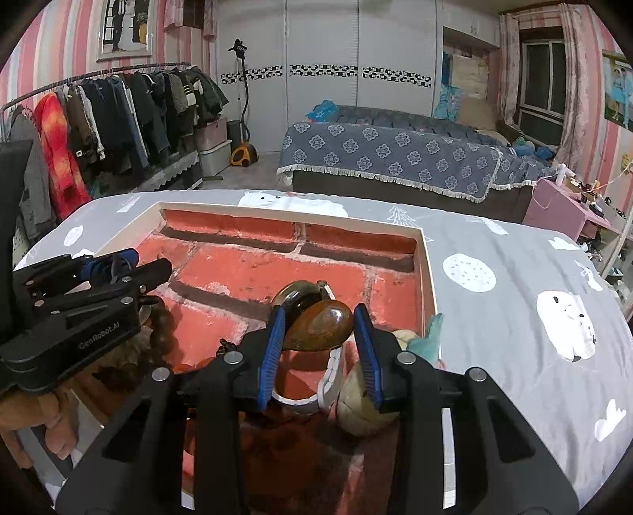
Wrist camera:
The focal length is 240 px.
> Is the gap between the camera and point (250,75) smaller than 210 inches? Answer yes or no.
yes
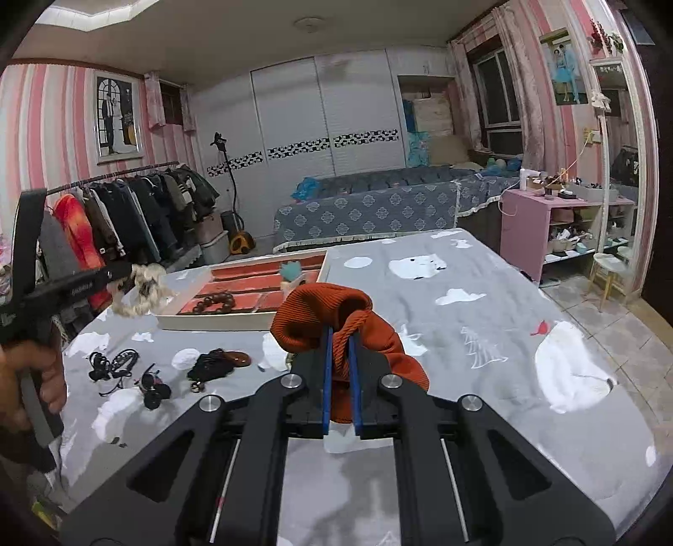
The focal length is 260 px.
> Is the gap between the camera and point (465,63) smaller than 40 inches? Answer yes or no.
no
